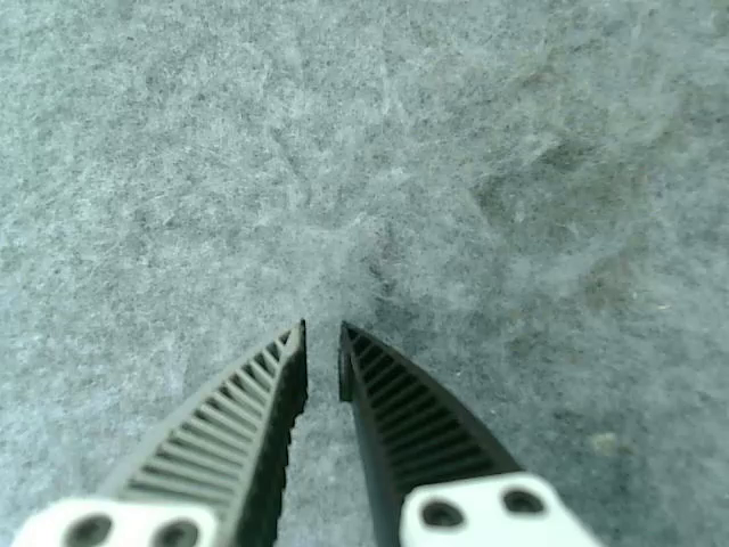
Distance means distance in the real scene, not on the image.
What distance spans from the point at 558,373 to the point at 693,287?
4.3 cm

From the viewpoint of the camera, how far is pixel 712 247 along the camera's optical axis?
0.461 ft

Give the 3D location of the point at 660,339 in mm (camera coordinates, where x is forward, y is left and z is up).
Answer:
(138, -80, -18)

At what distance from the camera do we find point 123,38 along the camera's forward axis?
152mm

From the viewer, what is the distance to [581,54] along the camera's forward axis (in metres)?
0.149

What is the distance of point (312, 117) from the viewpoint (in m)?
0.148

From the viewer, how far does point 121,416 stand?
13.9cm

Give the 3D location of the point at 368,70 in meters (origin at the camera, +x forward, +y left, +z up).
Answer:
(0.150, -0.003, 0.059)

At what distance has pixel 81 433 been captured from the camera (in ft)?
0.457

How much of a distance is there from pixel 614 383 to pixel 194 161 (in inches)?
5.10

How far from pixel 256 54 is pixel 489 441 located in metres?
0.122

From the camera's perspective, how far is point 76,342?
0.466 feet

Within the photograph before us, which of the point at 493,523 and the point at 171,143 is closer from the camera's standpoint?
the point at 493,523

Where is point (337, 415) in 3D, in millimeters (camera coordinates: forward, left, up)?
(138, 5, -38)

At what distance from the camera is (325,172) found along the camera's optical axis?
0.146 meters

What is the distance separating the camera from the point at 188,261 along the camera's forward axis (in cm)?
14.4

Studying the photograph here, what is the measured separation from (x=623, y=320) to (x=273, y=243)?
0.317ft

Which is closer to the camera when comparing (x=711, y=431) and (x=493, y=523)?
(x=493, y=523)

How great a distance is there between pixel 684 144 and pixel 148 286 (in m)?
0.153

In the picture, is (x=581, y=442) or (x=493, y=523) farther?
(x=581, y=442)
